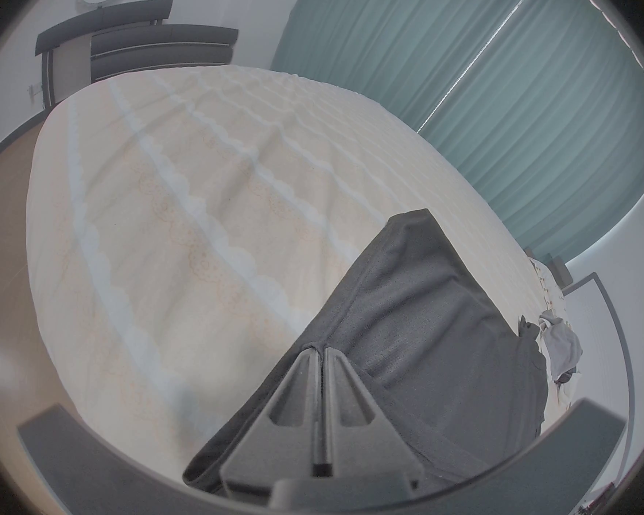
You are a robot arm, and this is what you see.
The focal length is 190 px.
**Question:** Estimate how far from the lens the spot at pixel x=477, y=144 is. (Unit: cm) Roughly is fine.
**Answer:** 100 centimetres

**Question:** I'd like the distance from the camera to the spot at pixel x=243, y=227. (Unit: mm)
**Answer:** 130 millimetres

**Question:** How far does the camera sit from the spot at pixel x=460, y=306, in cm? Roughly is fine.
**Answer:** 18 centimetres

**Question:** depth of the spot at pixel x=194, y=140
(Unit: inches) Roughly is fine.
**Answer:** 6 inches

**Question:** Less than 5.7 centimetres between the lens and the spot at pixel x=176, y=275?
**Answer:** Nope

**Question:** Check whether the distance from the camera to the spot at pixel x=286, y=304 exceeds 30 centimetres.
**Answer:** Nope

